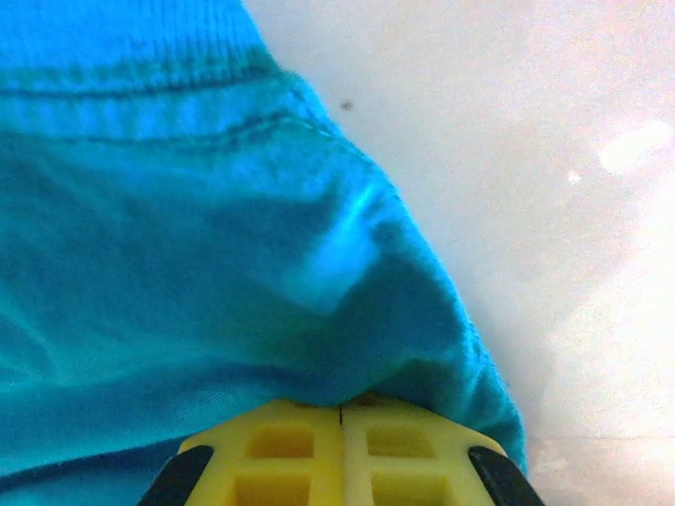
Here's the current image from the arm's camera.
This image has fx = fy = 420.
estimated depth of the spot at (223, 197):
6.6 cm.
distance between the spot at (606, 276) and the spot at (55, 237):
9.3 cm.
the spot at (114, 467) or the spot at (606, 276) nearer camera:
The spot at (606, 276).
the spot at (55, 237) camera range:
7.1 cm.
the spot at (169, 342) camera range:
7.6 cm.
